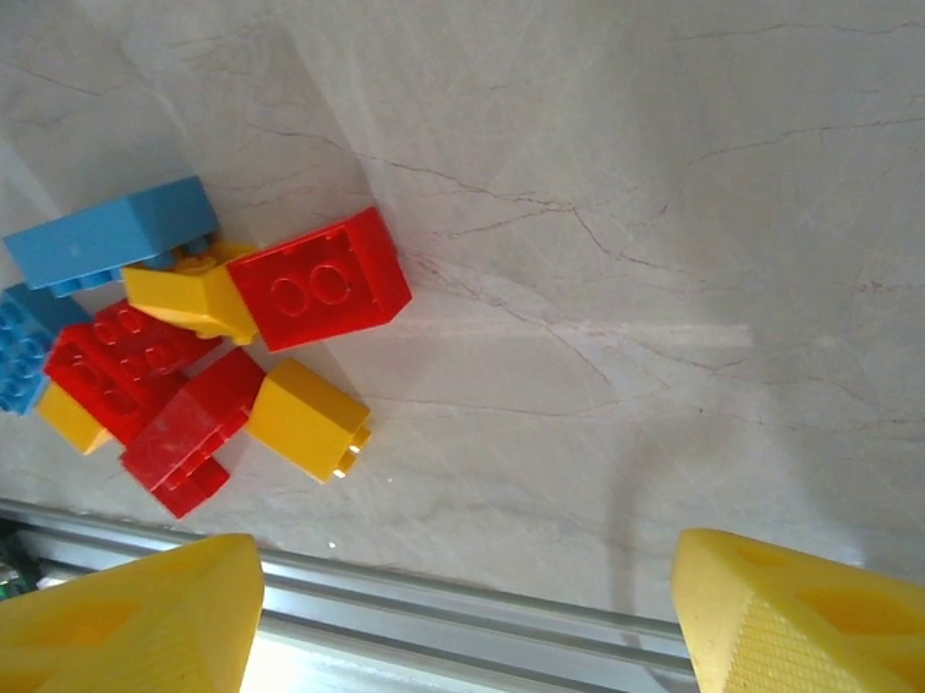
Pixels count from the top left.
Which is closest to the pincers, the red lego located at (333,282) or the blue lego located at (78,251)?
the red lego
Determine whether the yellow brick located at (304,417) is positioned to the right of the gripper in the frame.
no
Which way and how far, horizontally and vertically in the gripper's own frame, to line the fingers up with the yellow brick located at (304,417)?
left: 5.7 cm, then down: 4.2 cm
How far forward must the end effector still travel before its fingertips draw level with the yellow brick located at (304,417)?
about 10.6 cm
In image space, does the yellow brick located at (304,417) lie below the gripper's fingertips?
no
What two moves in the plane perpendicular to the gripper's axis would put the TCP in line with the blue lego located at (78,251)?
left: 12.4 cm, then up: 2.0 cm
